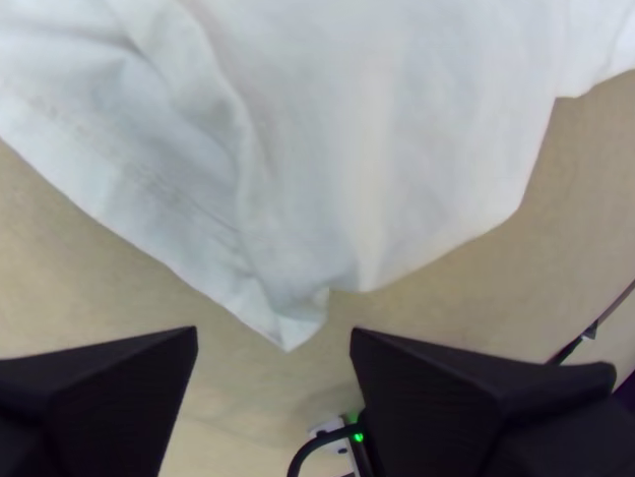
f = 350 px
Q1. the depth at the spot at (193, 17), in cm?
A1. 9.2 centimeters

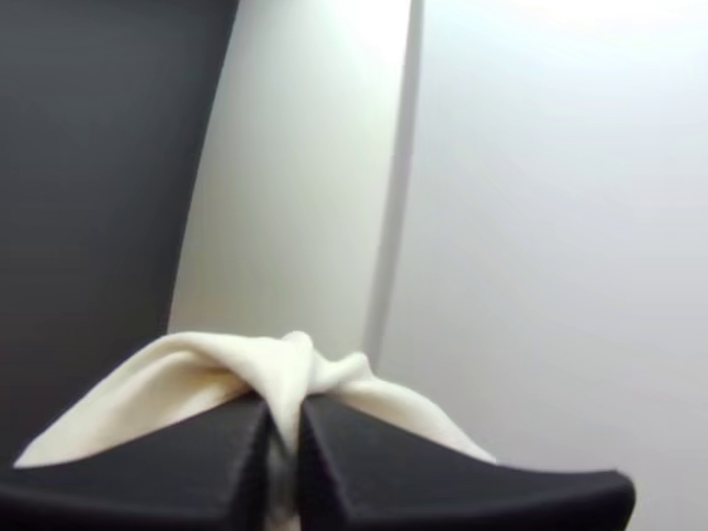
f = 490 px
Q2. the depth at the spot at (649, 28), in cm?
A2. 51.6 centimeters

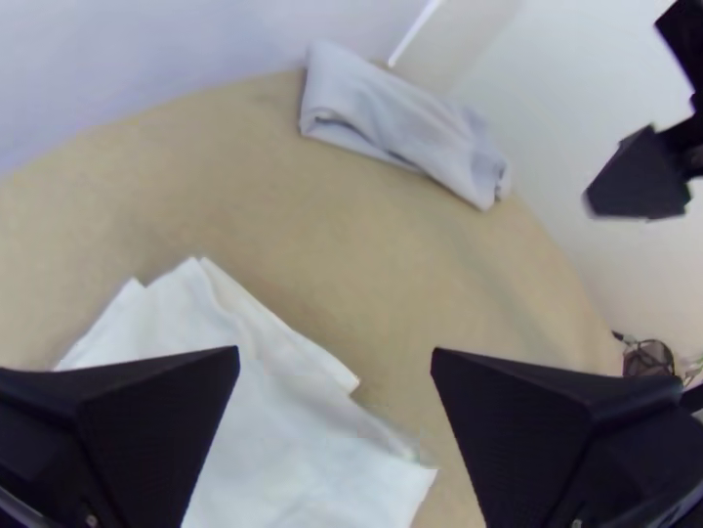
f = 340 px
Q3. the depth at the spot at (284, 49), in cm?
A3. 45.4 centimeters

